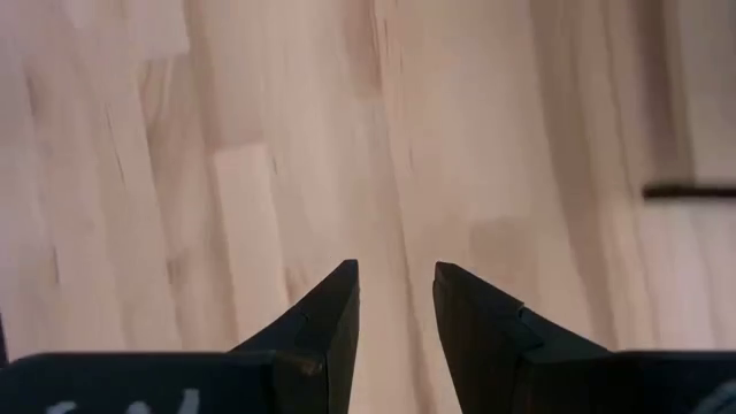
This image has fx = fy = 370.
### What's the camera's distance to the surface at 566,181 in metres?
Approximately 0.263 m.

### What is the distance between the camera and the surface at 382,89 in metres?
Approximately 0.271 m.

### Please estimate how far the surface at 51,99 lies from the surface at 411,276. Use metres.
Approximately 0.313 m.

### Work out how far the surface at 51,99 is from the camera's viewpoint. Use metres.
Approximately 0.291 m.

### I need to know: is the surface at 411,276 over 0.39 m from the camera? (Y/N)
N.

### Measure the straight-line distance from the surface at 566,181 to the surface at 382,89. Use metres.
Approximately 0.147 m.

